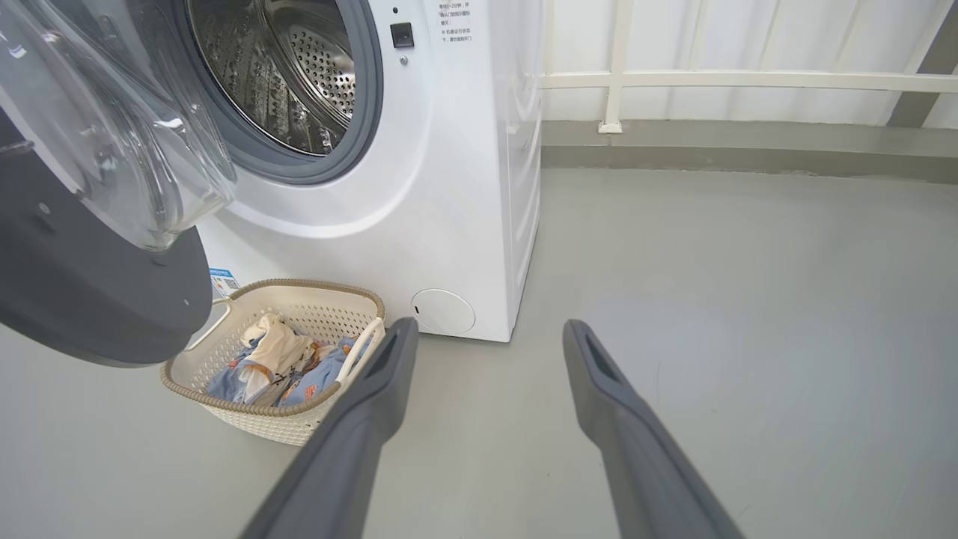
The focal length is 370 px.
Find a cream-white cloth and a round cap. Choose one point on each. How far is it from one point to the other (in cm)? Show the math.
Cream-white cloth: pixel (277, 348), depth: about 53.1 cm
Round cap: pixel (443, 311), depth: about 57.2 cm
Offset in the image plane: about 24.2 cm
Depth offset = 57.2 - 53.1 = 4.1 cm
Distance = sqrt(offset in the image plane^2 + depth offset^2) = sqrt(24.2^2 + 4.1^2) = 24.5 cm
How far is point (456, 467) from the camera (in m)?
0.461
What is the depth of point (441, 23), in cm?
33.2
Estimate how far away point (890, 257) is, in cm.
66.9
